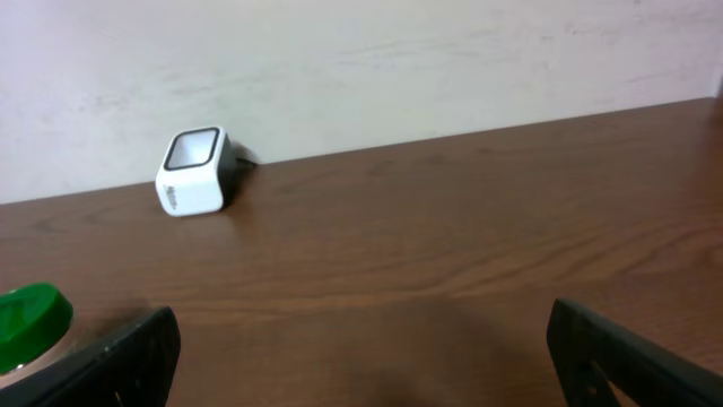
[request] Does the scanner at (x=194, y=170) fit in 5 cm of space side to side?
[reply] No.
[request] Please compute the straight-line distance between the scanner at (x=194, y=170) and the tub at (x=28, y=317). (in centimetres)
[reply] 26.3
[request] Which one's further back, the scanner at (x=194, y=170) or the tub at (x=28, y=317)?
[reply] scanner
